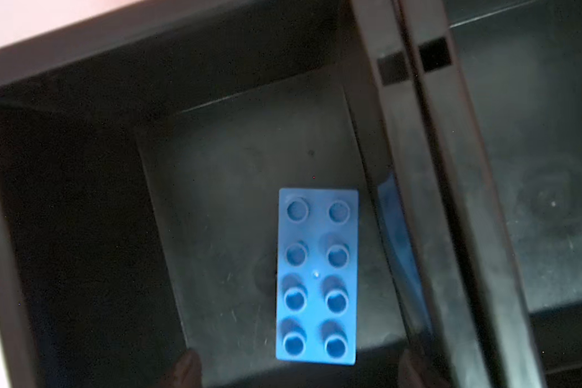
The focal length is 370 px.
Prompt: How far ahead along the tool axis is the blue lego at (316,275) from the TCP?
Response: 2.1 inches.

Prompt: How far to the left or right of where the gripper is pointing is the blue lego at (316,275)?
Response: Right by 0.3 inches.

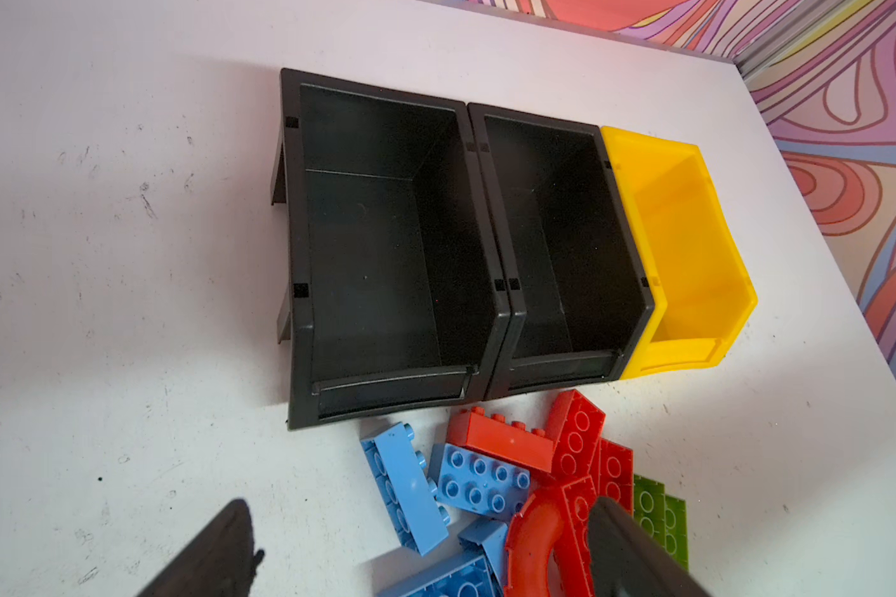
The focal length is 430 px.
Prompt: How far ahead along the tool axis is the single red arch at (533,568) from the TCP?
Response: 3.3 inches.

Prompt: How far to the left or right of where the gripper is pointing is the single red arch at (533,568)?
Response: Right by 2.5 inches.

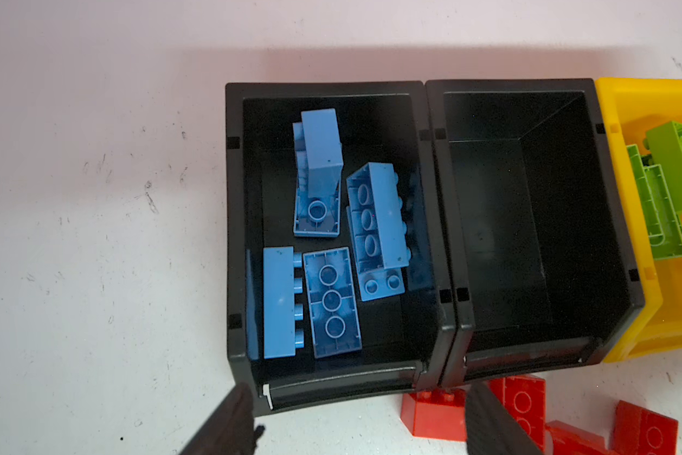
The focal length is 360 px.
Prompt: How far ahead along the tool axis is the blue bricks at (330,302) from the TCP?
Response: 5.1 inches.

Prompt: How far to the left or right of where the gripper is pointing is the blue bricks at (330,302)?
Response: Left by 0.7 inches.

